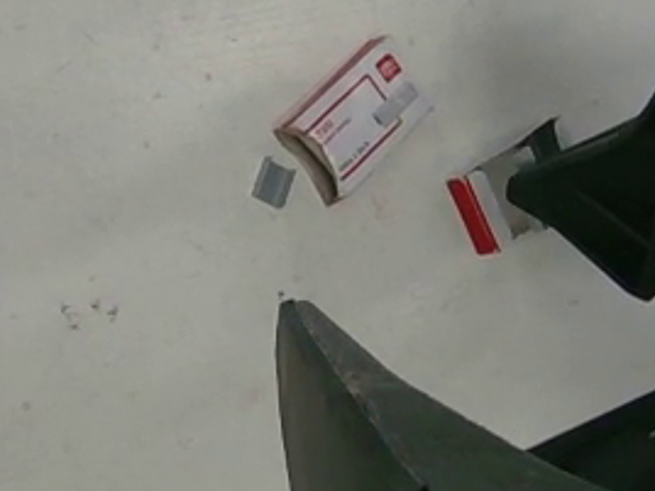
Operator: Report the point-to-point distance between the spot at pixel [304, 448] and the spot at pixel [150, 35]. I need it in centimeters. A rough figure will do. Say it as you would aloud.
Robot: twenty-seven centimetres
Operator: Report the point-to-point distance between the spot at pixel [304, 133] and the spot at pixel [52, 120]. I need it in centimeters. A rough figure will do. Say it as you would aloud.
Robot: ten centimetres
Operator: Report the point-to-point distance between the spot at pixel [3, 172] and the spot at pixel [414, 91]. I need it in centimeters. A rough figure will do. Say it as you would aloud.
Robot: eighteen centimetres
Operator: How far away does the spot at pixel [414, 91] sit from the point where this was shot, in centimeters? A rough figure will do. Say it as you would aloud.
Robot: forty-two centimetres
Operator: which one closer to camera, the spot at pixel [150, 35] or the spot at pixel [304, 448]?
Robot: the spot at pixel [304, 448]
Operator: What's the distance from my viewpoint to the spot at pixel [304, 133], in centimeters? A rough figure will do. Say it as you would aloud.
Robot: thirty-nine centimetres
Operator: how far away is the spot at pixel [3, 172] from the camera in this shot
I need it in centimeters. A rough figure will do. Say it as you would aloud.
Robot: thirty-three centimetres
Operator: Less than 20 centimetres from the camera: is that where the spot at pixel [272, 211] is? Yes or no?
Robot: no
